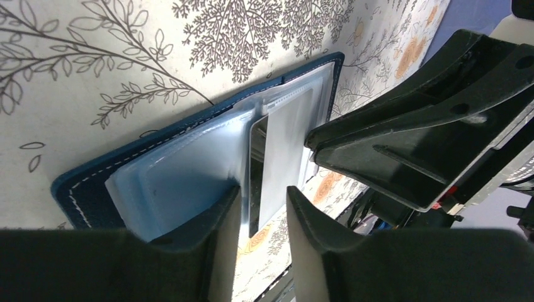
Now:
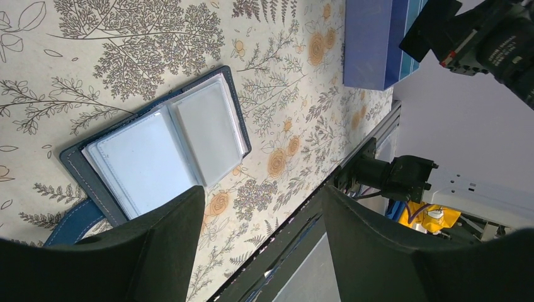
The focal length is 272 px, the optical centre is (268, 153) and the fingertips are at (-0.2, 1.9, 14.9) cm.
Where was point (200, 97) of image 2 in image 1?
[295, 100]
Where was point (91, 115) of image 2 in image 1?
[143, 91]
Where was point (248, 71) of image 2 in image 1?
[351, 68]
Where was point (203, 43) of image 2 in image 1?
[332, 9]
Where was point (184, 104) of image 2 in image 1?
[276, 108]
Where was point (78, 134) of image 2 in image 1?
[107, 126]
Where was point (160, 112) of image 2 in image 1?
[245, 117]
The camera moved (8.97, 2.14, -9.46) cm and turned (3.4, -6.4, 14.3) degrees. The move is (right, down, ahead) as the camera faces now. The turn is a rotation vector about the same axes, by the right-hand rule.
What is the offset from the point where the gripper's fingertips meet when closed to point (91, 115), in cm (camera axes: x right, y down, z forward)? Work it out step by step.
In image 1: (143, 91)
Lens distortion: small
Corrected for the turn = (143, 91) rotated by (-3.4, 6.4, -14.3) degrees = (170, 137)
Parallax in x = 170 - 91 = 79 px
Pixels from centre = 170 - 268 = -98 px
Depth = (focal length * move right - pixels from centre * move ahead) / parallax = (272 * 8.97 - (-98) * (-9.46)) / 79 = (2439.84 - 927.08) / 79 = 1512.76 / 79 = 19.1 cm
Right of the camera ≈ -12.6 cm
Down from the camera ≈ -2.7 cm
From the fingertips = (right, down, depth) - fingertips = (-12.6, -2.7, 19.1) - (-0.2, 1.9, 14.9) = (-12.4, -4.6, 4.2) cm
Would the fingertips close on that exact spot? no
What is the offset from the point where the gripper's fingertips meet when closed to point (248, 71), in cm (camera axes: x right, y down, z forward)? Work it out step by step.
In image 1: (351, 68)
Lens distortion: small
Corrected for the turn = (351, 68) rotated by (-3.4, 6.4, -14.3) degrees = (361, 61)
Parallax in x = 361 - 248 = 113 px
Pixels from centre = 361 - 268 = 93 px
Depth = (focal length * move right - pixels from centre * move ahead) / parallax = (272 * 8.97 - 93 * (-9.46)) / 113 = (2439.84 - (-879.78)) / 113 = 3319.62 / 113 = 29.4 cm
Right of the camera = (x - centre x) * depth / focal length = (248 - 268) * 29.4 / 272 = -2.2 cm
Down from the camera = (y - centre y) * depth / focal length = (71 - 153) * 29.4 / 272 = -8.9 cm
From the fingertips = (right, down, depth) - fingertips = (-2.2, -8.9, 29.4) - (-0.2, 1.9, 14.9) = (-2.0, -10.8, 14.5) cm
Would the fingertips close on that exact spot? no
